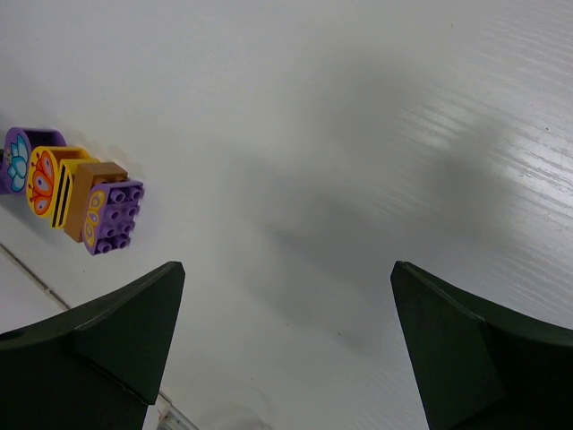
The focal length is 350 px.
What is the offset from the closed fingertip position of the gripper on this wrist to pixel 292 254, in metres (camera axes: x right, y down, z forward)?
(0.002, 0.001, 0.078)

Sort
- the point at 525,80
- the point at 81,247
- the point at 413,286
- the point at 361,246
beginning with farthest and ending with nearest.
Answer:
the point at 81,247 → the point at 361,246 → the point at 525,80 → the point at 413,286

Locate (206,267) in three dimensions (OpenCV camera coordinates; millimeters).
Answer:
(-64, 36, 262)

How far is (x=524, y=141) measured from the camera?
161 millimetres

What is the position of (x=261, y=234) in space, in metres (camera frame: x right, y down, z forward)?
(-0.021, 0.010, 0.234)

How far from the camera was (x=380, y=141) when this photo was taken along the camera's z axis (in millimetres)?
190

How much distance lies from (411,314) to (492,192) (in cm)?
8.4

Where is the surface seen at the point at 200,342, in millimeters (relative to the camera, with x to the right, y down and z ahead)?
(-74, 97, 277)

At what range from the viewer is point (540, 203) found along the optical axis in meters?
0.162

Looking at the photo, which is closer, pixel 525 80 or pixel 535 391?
pixel 535 391

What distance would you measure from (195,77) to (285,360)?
0.668 ft

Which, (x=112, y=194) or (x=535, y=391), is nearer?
(x=535, y=391)

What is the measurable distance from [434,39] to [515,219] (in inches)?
3.75

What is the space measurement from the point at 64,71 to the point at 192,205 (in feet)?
0.573

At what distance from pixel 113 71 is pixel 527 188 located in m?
0.291

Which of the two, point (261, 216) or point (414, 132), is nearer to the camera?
point (414, 132)

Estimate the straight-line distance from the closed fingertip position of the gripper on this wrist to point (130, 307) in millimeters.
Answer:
66

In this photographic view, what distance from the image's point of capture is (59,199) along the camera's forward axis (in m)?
0.278

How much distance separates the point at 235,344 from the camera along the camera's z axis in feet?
0.856

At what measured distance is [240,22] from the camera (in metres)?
0.217

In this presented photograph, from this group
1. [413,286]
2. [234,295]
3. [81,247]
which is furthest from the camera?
[81,247]

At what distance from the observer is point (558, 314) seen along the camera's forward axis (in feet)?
0.545

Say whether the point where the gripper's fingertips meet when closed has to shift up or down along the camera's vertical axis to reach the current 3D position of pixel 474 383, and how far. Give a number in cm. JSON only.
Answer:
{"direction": "down", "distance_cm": 1.8}

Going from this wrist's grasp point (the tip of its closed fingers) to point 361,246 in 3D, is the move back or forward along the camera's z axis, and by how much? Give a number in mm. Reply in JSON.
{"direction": "forward", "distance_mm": 56}

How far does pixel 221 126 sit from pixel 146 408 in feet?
0.571

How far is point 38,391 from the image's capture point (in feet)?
0.209

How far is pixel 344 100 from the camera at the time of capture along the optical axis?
0.196m
